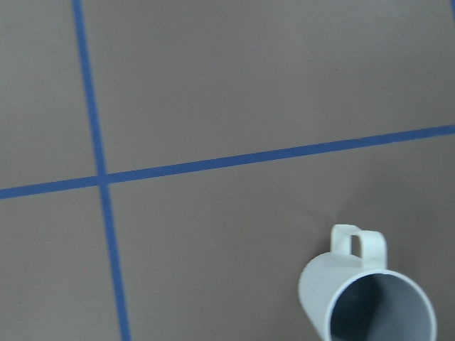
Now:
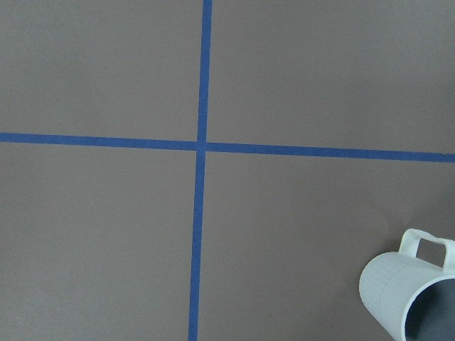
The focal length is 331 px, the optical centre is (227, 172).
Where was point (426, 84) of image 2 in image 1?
[326, 70]
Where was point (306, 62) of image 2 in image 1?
[196, 72]
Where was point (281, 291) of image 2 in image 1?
[217, 318]
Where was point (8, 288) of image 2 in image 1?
out of view
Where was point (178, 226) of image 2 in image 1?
[94, 269]
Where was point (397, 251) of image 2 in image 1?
[329, 251]
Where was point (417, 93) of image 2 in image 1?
[318, 81]
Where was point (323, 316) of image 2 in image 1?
[267, 336]
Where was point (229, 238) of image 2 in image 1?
[150, 272]
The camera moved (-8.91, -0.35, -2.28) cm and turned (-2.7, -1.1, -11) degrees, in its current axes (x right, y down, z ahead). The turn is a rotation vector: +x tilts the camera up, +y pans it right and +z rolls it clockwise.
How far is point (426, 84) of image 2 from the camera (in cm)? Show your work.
Match in image 1: (326, 70)
Lens distortion: small
Without the rotation = (326, 70) rotated by (2.7, 1.1, 11) degrees = (354, 74)
Shift in x = 354 - 426 = -72 px
Pixels from centre = 354 - 227 = 127 px
Depth = (focal length · move right - pixels from centre · move ahead) / shift = (331 · (-8.91) - 127 · (-2.28)) / (-72) = (-2949.21 - (-289.56)) / (-72) = -2659.65 / (-72) = 36.9 cm
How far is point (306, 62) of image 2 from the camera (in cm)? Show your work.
Match in image 1: (196, 72)
Lens distortion: small
Without the rotation = (196, 72) rotated by (2.7, 1.1, 11) degrees = (223, 51)
Shift in x = 223 - 306 = -83 px
Pixels from centre = 223 - 227 = -4 px
Depth = (focal length · move right - pixels from centre · move ahead) / shift = (331 · (-8.91) - (-4) · (-2.28)) / (-83) = (-2949.21 - 9.12) / (-83) = -2958.33 / (-83) = 35.6 cm
